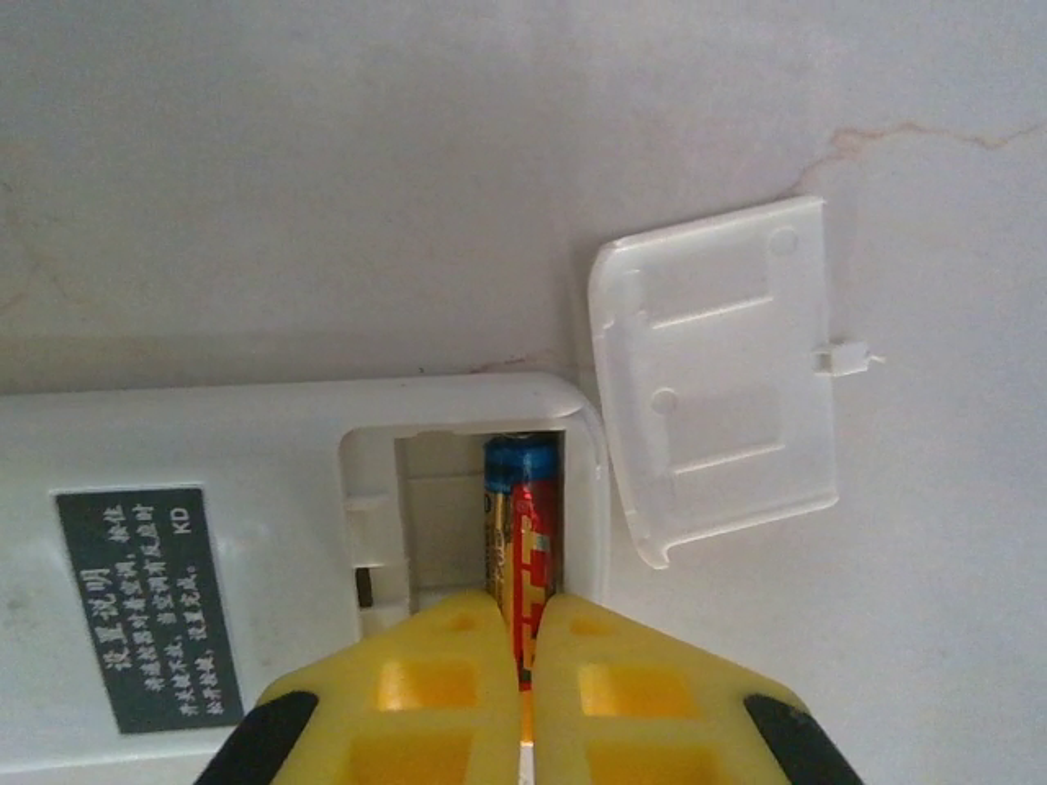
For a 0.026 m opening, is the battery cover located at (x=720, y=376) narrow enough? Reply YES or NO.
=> NO
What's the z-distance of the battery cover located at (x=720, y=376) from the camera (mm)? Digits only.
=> 90
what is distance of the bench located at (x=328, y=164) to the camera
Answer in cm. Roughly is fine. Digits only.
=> 8
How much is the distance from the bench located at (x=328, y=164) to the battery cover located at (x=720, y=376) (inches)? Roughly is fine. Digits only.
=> 2
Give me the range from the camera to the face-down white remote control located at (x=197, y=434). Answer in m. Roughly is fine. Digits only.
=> 0.07
